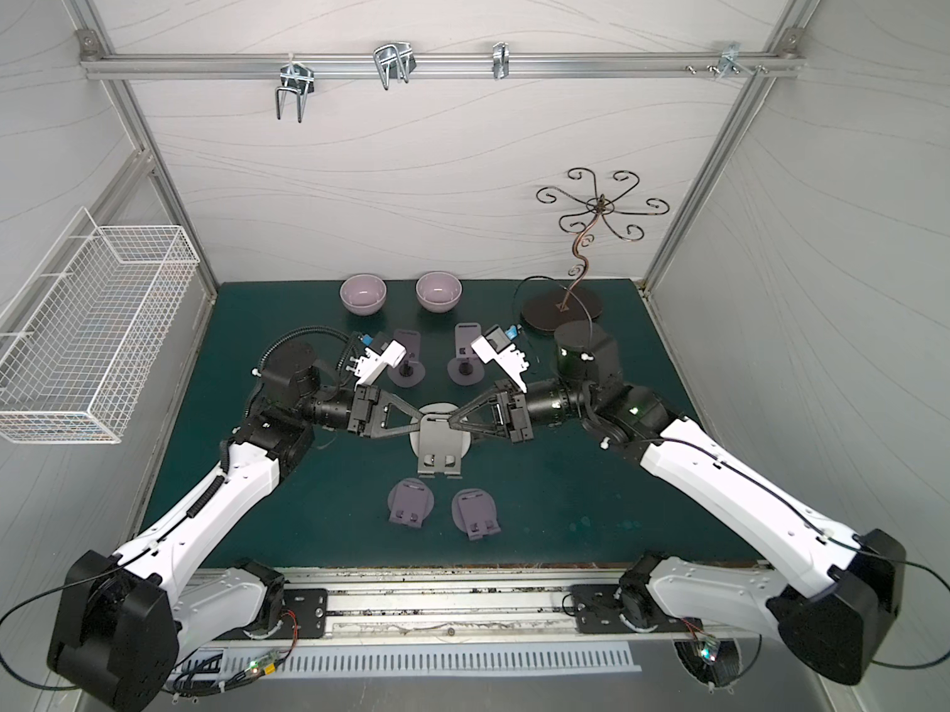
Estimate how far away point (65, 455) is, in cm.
73.6
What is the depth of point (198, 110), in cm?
89.8
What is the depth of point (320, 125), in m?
0.931
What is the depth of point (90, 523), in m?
0.793
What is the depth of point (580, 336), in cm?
55.7
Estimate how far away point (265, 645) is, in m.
0.722
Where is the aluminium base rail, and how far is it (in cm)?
(371, 608), 76.5 cm
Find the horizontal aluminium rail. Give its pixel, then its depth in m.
(92, 64), 0.782 m
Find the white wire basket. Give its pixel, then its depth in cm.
(75, 350), 70.4 cm
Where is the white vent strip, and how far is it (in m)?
(294, 660), 0.713 m
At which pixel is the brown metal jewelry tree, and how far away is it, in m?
(567, 306), 1.166 m
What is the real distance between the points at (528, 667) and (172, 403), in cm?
89.2
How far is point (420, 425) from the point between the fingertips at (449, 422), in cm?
4.0
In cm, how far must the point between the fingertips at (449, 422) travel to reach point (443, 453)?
4.3
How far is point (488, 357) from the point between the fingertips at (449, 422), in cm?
10.5
